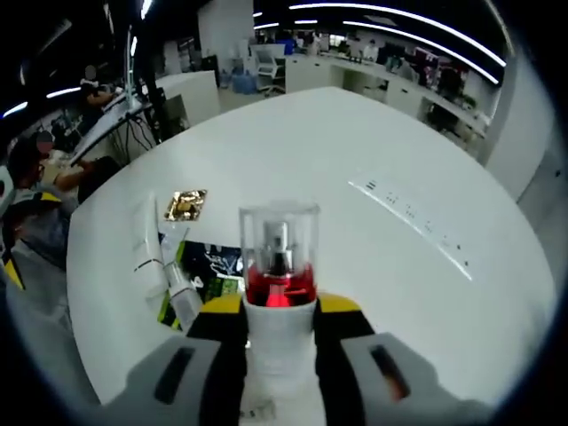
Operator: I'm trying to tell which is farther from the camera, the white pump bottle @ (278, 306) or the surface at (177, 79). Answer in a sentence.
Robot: The surface at (177, 79) is the more distant one.
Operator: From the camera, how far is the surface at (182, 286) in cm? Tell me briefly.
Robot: Roughly 16.0 centimeters from the viewpoint.
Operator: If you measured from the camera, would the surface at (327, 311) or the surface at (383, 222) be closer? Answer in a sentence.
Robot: The surface at (327, 311) is nearer the lens.
